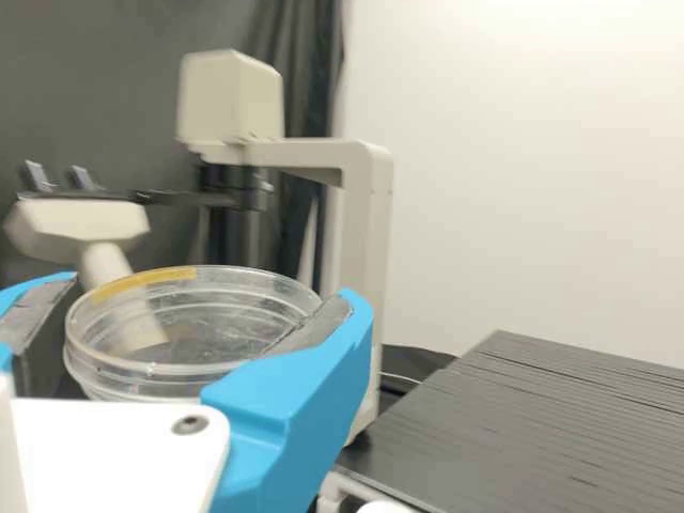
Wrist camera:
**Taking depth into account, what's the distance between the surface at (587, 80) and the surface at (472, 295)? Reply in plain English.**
distance from the surface at (587, 80) to the surface at (472, 295) is roughly 48.9 centimetres

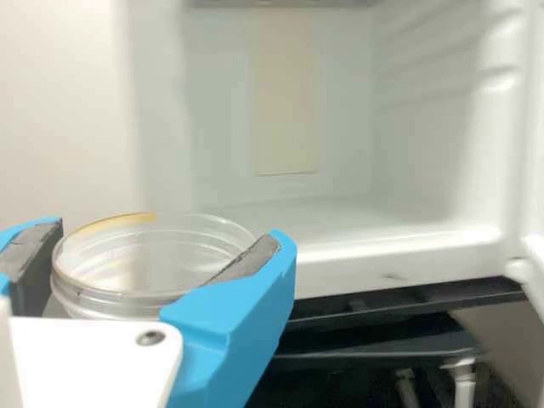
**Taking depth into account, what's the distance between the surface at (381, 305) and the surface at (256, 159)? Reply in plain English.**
distance from the surface at (381, 305) to the surface at (256, 159) is roughly 29.5 centimetres

